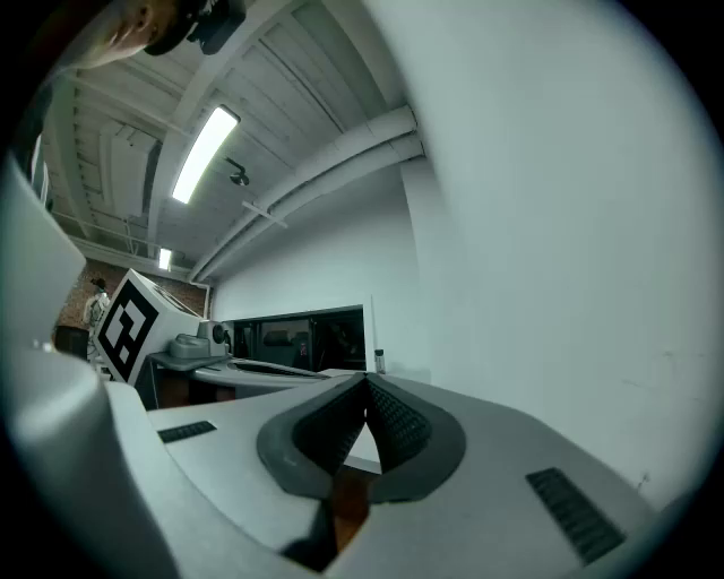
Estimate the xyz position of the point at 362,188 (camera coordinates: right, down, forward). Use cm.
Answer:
(-3.8, -119.4, 180.1)

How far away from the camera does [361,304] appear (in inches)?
63.59

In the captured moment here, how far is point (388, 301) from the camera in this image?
4.854 feet

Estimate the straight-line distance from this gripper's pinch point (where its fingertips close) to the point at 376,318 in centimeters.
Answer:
141.3

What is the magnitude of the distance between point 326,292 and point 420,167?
1.47m

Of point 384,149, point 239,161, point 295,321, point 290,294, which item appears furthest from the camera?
point 295,321

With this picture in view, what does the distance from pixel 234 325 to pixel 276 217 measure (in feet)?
9.45

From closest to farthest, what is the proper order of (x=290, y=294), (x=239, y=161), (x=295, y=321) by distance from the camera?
(x=239, y=161) < (x=290, y=294) < (x=295, y=321)

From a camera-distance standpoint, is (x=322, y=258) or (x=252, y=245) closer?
(x=322, y=258)

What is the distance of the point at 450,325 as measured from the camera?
0.88m

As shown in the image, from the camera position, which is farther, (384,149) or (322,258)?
(322,258)

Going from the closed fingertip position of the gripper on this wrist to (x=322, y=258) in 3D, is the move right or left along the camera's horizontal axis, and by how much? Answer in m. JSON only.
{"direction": "left", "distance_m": 0.493}

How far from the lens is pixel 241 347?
3108mm

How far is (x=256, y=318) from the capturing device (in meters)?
2.47

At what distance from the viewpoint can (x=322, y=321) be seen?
2285mm

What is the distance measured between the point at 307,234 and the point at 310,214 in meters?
0.30

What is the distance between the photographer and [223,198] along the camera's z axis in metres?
1.82

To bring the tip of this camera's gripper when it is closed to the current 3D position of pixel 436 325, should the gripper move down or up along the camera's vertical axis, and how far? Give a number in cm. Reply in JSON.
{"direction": "down", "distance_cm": 14.1}

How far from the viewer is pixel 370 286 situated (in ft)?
5.21

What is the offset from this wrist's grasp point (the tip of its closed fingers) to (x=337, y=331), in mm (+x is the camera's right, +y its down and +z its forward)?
(-405, 546, 2338)

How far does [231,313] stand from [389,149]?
3.80 m

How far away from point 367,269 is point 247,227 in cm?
182.2

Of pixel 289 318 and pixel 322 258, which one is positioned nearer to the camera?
pixel 322 258

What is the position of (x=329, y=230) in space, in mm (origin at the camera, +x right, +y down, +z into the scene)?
(-437, -741, 1977)

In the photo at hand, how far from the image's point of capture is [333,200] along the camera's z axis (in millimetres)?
1963

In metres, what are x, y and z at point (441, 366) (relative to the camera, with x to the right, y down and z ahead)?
(0.424, 0.424, 0.863)

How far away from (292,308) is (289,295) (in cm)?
18.8
